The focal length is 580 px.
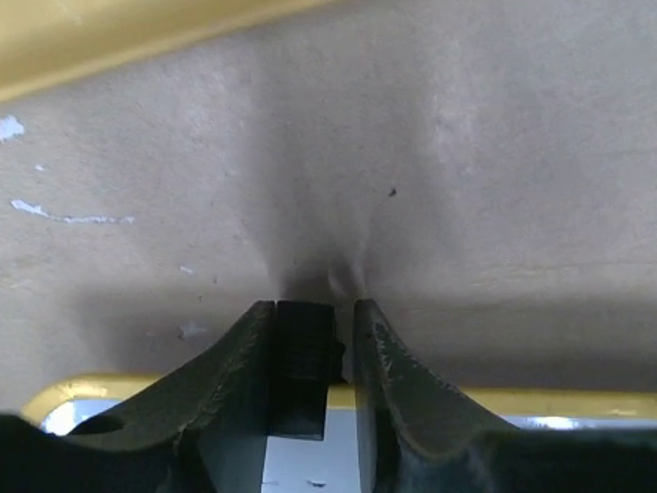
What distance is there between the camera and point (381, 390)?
0.294ft

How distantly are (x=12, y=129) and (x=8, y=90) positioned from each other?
0.69 inches

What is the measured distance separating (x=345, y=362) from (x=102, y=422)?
8.8 cm

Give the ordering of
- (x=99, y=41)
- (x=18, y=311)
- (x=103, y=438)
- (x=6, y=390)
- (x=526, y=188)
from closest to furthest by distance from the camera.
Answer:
(x=103, y=438)
(x=99, y=41)
(x=526, y=188)
(x=18, y=311)
(x=6, y=390)

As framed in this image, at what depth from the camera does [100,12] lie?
11.3 centimetres

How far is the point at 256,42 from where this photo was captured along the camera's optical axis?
0.118m

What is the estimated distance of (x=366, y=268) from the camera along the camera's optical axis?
15.1 centimetres

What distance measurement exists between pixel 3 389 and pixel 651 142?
198 mm

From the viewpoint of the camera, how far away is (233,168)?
5.35 inches

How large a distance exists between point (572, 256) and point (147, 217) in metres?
0.108

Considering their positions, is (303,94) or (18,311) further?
(18,311)

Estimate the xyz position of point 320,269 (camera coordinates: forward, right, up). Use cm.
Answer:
(15.2, -0.2, -0.6)

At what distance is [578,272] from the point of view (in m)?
0.149

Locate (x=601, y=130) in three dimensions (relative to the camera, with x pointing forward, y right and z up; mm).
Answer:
(125, 60, 26)

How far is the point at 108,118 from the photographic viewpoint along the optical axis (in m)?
0.130

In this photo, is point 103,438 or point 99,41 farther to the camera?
point 99,41

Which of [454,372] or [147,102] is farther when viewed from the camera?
[454,372]

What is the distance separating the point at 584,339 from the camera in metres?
0.163

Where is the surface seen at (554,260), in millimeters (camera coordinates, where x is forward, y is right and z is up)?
(147, 58, -4)

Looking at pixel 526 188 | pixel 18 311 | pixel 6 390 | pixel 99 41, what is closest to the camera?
pixel 99 41

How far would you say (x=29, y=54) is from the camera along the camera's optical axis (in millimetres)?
118

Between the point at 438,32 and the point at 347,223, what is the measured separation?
0.050m
